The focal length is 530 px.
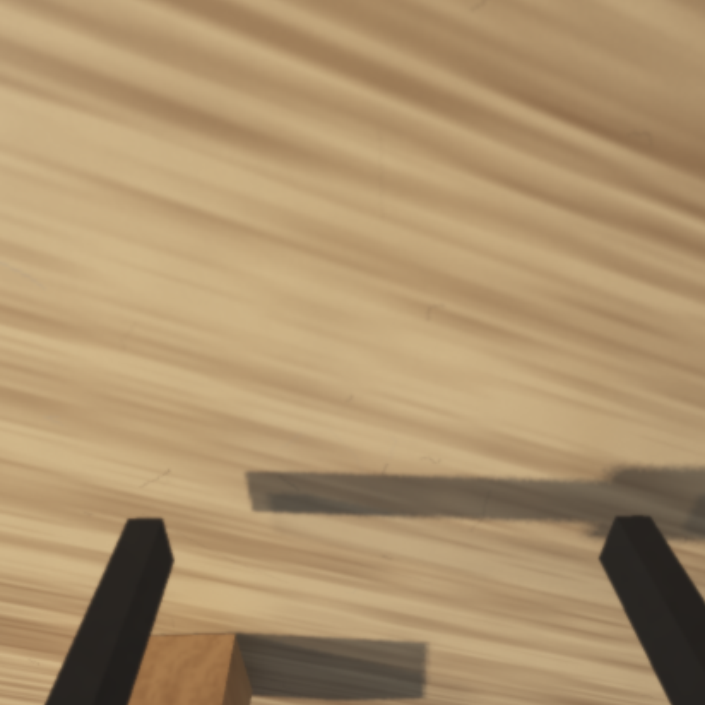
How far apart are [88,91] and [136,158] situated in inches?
0.43

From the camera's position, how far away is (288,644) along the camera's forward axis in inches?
6.47

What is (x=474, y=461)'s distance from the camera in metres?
0.12

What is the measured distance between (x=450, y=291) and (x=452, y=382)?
21 millimetres

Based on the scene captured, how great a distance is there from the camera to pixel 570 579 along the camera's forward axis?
14.8 centimetres

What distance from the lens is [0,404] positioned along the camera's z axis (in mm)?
116

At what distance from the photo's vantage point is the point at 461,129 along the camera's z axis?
8.9 cm

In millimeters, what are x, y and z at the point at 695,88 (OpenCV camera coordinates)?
(53, -40, 86)

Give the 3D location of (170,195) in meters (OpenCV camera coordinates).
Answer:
(-0.031, -0.027, 0.094)

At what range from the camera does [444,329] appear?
0.11 metres

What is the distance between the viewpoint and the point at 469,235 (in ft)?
0.32

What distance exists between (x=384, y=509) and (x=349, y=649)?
67 mm

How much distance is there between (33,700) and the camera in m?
0.18

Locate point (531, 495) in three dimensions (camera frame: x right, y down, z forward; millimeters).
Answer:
(45, 36, 131)

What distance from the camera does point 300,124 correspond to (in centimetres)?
8.9
